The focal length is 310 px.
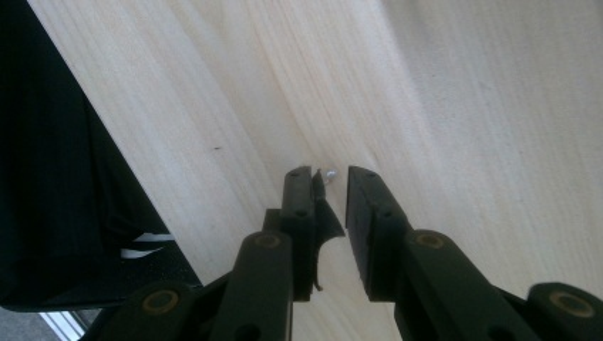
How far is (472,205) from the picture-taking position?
0.450 feet

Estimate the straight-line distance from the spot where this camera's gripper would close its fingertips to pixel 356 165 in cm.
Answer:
2.7

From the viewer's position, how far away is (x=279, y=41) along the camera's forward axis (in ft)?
0.392

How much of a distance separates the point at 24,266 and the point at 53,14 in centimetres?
22.1

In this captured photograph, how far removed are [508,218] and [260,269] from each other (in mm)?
127

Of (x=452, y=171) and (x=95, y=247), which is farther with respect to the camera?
(x=95, y=247)

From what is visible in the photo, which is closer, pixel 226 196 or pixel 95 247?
pixel 226 196

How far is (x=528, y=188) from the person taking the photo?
135mm

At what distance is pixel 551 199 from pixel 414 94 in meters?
0.080

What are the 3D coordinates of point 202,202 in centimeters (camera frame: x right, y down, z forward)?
(-4.4, 1.5, 13.9)

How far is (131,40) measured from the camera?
120 mm

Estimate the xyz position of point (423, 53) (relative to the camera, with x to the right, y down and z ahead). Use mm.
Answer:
(48, -46, 120)

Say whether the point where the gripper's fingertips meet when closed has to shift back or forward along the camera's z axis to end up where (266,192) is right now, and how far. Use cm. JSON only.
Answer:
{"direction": "forward", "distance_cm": 2.5}

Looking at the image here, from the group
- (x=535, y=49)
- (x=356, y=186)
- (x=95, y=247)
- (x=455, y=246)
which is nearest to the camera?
(x=455, y=246)

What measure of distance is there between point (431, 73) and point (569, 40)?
5.3cm

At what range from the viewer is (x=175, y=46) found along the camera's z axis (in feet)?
0.396

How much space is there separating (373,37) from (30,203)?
0.263m

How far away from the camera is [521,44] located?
11.8 centimetres

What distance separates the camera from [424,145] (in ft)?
0.426

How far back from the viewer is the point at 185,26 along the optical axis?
11.9 cm

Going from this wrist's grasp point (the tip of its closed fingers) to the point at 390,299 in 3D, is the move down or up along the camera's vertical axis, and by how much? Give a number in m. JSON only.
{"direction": "down", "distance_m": 0.026}

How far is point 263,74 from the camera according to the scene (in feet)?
0.403

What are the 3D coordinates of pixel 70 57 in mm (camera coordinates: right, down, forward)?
(-92, -45, 123)

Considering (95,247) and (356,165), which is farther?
(95,247)

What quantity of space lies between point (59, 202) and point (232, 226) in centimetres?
17.6

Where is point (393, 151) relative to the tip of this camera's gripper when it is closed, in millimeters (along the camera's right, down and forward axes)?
(30, -15, 18)

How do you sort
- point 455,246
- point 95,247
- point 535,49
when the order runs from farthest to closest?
point 95,247, point 535,49, point 455,246
